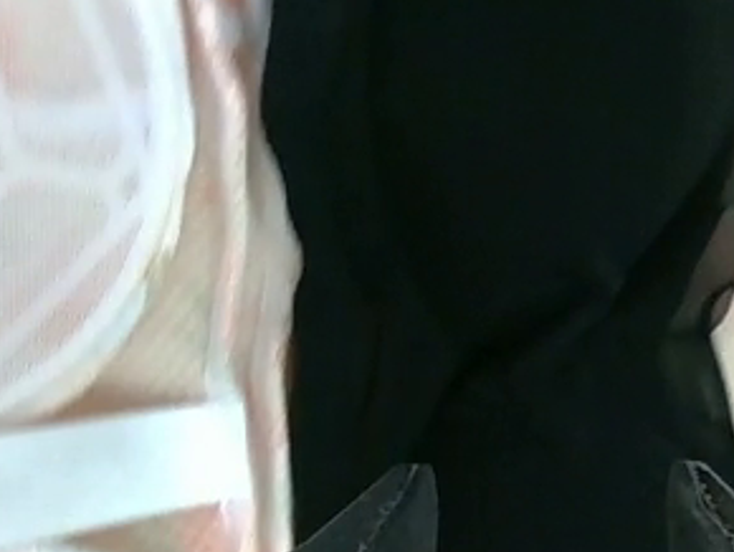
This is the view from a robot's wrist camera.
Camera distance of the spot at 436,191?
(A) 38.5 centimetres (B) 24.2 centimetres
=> (B) 24.2 centimetres
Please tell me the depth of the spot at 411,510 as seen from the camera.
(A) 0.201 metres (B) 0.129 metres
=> (B) 0.129 metres
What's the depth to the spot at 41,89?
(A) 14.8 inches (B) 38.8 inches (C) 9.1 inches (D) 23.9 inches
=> (C) 9.1 inches
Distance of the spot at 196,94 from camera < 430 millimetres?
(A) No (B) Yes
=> (B) Yes
